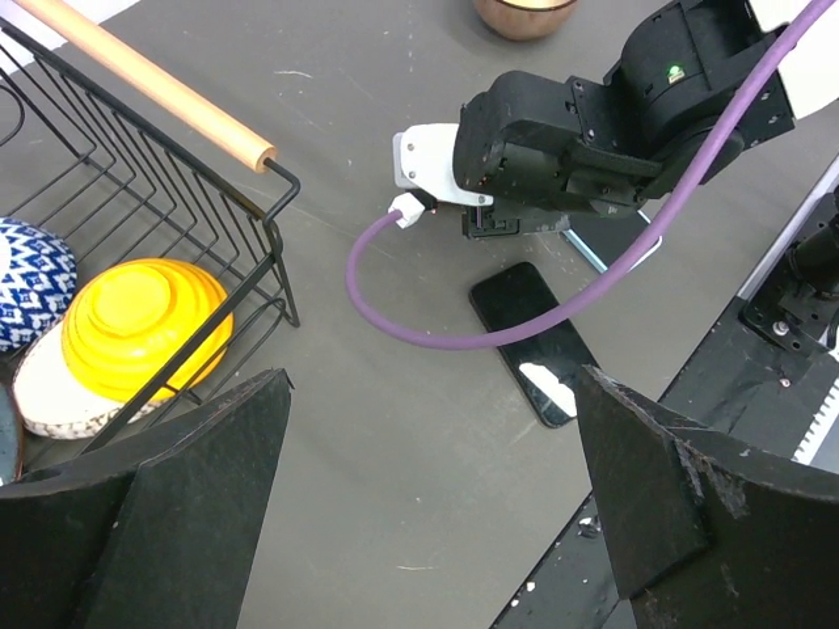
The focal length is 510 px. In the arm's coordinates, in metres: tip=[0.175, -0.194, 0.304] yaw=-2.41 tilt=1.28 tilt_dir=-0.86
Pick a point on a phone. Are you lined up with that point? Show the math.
Phone: at (546, 361)
Going straight down, the gripper lands at: (408, 480)
Error right in the picture ≈ 0.119 m
Error up in the picture ≈ 0.101 m
Picture right, in the arm's axes = (cos(yaw), sin(yaw)) = (cos(-2.41), sin(-2.41)) = (-0.744, -0.668)
Picture up, in the arm's axes = (-sin(yaw), cos(yaw)) = (0.668, -0.744)
Move = error right × picture right + error up × picture up = 0.119 × (-0.744, -0.668) + 0.101 × (0.668, -0.744) = (-0.021, -0.155) m
New position = tip + move = (0.175, -0.194) + (-0.021, -0.155) = (0.154, -0.349) m
Distance to move = √((-0.021)² + (-0.155)²) = 0.156 m
Lined up (within 0.02 m)? 0.156 ≥ 0.02, so no
